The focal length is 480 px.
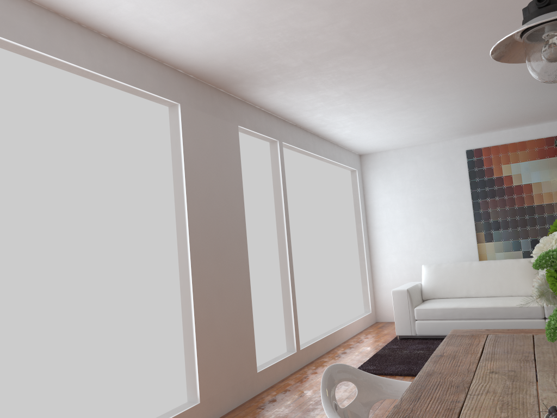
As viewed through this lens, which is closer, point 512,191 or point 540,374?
point 540,374

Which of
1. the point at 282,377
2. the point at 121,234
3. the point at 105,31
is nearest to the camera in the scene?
the point at 105,31

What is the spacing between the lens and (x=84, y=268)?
757 cm

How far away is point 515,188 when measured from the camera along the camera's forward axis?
6.35 m

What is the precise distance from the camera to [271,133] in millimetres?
4735

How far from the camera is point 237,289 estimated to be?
3857 mm

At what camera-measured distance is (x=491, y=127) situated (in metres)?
6.18

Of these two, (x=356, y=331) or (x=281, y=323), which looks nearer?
(x=356, y=331)

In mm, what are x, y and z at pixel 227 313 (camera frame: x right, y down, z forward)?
(-390, 798, 3696)

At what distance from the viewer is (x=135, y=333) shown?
765 cm

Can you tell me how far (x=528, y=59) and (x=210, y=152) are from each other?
2555 millimetres

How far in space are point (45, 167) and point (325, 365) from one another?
5258 mm

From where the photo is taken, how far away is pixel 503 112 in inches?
217

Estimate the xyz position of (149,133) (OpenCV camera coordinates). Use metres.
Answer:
(-2.21, -1.29, 8.25)

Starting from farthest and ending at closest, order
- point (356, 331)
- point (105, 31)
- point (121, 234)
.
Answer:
point (121, 234) → point (356, 331) → point (105, 31)

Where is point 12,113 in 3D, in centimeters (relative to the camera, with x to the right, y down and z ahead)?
(-383, -137, 694)

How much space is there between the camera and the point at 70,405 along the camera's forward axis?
6.64 m

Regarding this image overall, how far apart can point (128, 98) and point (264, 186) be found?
2798 mm

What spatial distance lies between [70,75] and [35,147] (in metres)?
1.22

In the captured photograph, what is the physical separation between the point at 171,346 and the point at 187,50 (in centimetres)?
578

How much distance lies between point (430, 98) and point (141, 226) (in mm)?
5366

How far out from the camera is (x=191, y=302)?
3.35 metres

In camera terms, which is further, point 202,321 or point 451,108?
point 451,108
